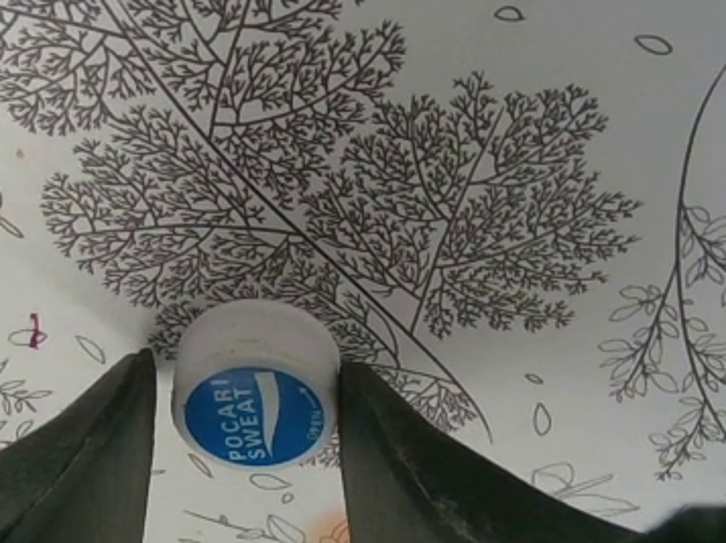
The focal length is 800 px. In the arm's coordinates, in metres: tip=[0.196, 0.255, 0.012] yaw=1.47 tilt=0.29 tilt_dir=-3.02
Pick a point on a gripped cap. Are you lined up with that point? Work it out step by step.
Gripped cap: pixel (255, 403)
Spot straight below the gripper: (244, 374)
Offset right in the picture ≈ 0.003 m
Offset up in the picture ≈ 0.003 m
Picture right, in the arm's axes = (cos(yaw), sin(yaw)) = (cos(1.47), sin(1.47)) = (0.101, 0.995)
Picture up, in the arm's axes = (-sin(yaw), cos(yaw)) = (-0.995, 0.101)
Move = offset right * picture right + offset up * picture up = 0.003 * (0.101, 0.995) + 0.003 * (-0.995, 0.101) = (-0.003, 0.003) m
New position = tip + move = (0.196, 0.255) + (-0.003, 0.003) = (0.193, 0.258) m
Length of the move = sqrt((-0.003)^2 + 0.003^2) = 0.004 m
Lined up (within 0.02 m)? 0.004 < 0.02, so yes
